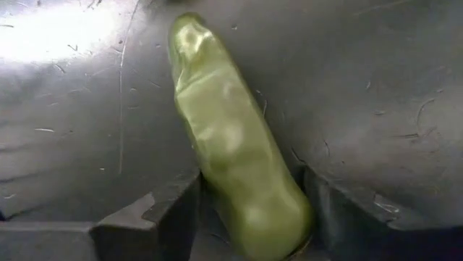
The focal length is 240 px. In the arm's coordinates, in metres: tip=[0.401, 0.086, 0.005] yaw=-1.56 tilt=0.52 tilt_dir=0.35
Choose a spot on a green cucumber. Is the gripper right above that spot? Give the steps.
Green cucumber: at (231, 145)
Where the gripper would land: (255, 173)
Offset right in the image ≈ -0.007 m
Offset up in the image ≈ 0.011 m
Image right, in the arm's axes = (cos(yaw), sin(yaw)) = (cos(-1.56), sin(-1.56)) = (0.011, -1.000)
Image up, in the arm's axes = (-sin(yaw), cos(yaw)) = (1.000, 0.011)
Move = offset right × image right + offset up × image up = -0.007 × (0.011, -1.000) + 0.011 × (1.000, 0.011) = (0.011, 0.007) m
New position = tip + move = (0.401, 0.086) + (0.011, 0.007) = (0.412, 0.093) m
Length of the move = √(0.011² + 0.007²) = 0.013 m
Lined up (within 0.02 m)? 0.013 < 0.02, so yes
